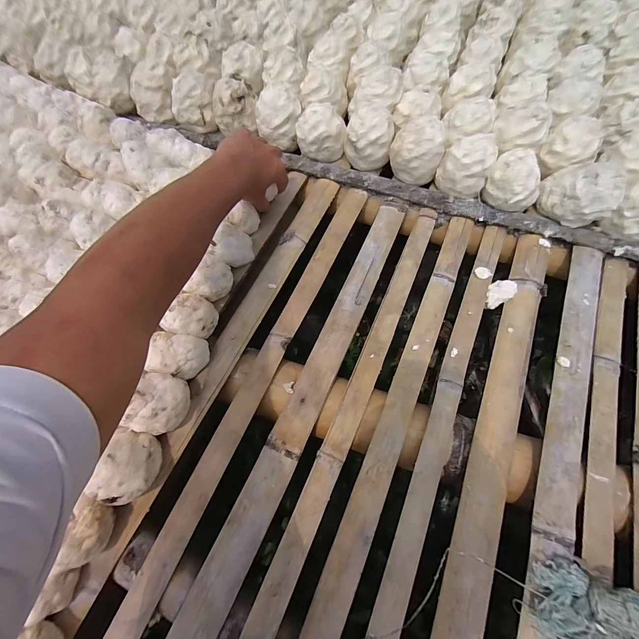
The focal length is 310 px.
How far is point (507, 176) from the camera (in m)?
0.449
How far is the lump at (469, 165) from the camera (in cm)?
49.8
